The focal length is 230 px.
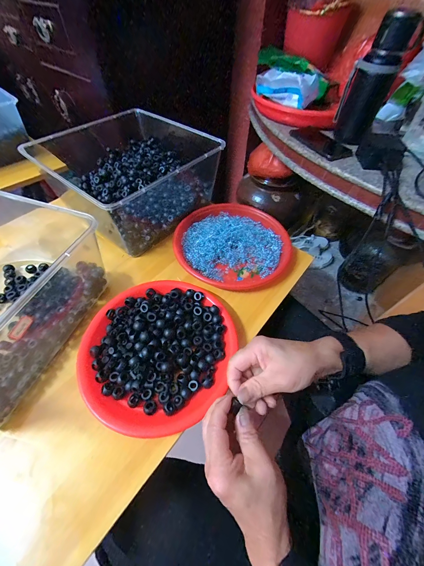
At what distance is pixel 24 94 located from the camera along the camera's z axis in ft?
3.382

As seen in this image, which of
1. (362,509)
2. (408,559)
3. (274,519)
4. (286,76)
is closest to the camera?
(408,559)

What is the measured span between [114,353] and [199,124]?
105.7cm

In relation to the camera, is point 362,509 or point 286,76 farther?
point 286,76

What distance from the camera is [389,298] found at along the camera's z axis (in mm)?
873

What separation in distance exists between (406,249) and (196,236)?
72.0cm

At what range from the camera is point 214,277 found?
45.2 cm

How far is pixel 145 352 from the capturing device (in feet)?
1.088

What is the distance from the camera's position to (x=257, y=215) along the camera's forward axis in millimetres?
545

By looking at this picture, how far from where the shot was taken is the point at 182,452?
428mm

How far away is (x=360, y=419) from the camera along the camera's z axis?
210 millimetres

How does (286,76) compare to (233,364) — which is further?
(286,76)

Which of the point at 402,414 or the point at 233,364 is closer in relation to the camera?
the point at 402,414

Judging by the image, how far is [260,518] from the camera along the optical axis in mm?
198

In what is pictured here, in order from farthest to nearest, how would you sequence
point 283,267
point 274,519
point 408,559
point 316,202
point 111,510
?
point 316,202, point 283,267, point 111,510, point 274,519, point 408,559

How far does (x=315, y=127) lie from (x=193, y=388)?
0.749 m

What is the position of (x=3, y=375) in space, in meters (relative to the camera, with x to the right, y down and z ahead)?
(-0.298, 0.133, 0.329)

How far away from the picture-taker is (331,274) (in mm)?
1045

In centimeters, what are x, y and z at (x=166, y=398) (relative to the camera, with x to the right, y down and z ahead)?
(-6.2, 15.8, 31.3)

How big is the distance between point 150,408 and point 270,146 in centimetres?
77.6

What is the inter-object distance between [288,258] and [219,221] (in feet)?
0.572

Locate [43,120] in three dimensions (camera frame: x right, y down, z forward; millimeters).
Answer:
(-815, -787, 1114)

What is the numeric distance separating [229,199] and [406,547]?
4.369 ft
